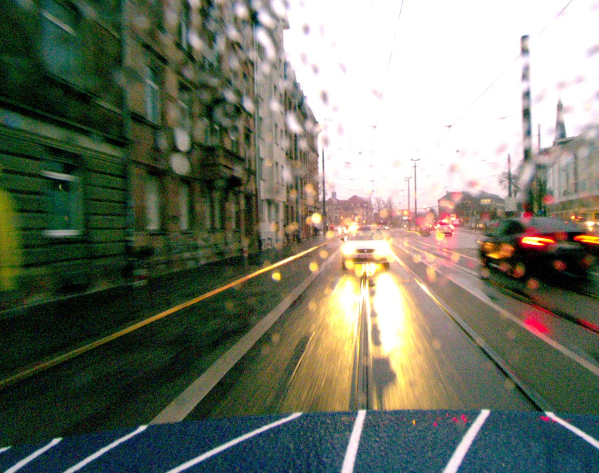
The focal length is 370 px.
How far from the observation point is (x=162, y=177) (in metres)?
13.4

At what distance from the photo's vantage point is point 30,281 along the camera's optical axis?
8454mm

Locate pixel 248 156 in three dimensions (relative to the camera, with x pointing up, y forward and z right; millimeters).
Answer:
(4791, 22588, -2779)

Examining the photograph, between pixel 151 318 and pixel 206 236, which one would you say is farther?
pixel 206 236

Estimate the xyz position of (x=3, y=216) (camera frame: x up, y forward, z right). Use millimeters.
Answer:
(366, 7366, -4995)

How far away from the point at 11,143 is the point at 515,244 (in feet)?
36.9

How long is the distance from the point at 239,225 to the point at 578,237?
16.6m

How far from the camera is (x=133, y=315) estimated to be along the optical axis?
7.77 meters

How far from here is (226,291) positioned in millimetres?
10449

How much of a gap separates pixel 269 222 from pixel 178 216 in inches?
477

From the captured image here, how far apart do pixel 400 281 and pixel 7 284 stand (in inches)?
332

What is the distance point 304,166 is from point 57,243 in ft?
108

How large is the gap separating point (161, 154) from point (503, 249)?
1130cm

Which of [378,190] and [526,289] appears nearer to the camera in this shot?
[526,289]

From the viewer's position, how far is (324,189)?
175 ft

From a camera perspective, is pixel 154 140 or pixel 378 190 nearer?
pixel 154 140

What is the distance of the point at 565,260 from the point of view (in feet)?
22.4

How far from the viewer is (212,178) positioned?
1599 cm

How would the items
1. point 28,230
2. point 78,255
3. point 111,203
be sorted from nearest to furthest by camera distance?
point 28,230 → point 78,255 → point 111,203

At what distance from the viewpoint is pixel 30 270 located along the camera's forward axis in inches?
333

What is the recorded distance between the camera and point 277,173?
2682 centimetres

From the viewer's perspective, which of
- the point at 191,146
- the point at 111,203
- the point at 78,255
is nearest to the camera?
the point at 78,255

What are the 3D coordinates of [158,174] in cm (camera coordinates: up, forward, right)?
(203, 1289, -442)
